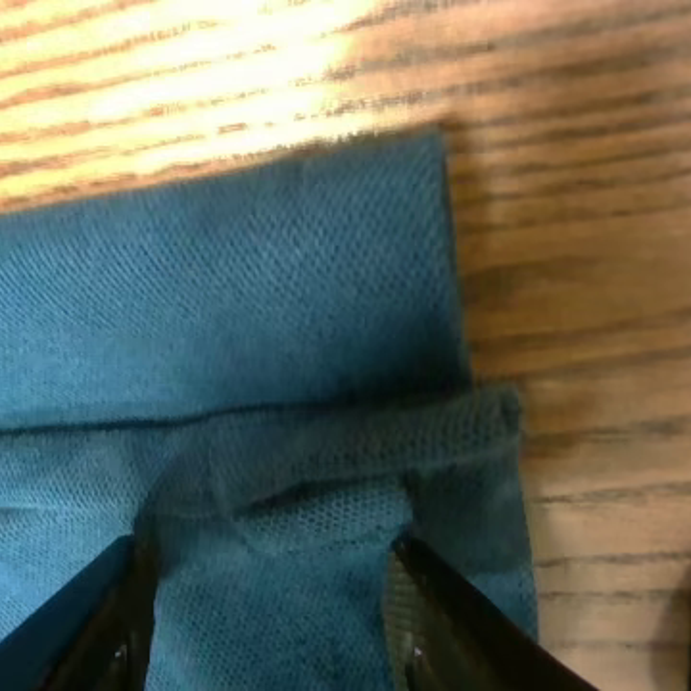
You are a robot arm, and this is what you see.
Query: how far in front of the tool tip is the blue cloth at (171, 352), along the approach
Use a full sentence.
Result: To be level with the blue cloth, the gripper must still advance 0.017 meters.
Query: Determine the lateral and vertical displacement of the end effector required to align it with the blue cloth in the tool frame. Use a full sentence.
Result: Before approaching the blue cloth, the arm must first move 0.015 meters to the left and 0.029 meters up.
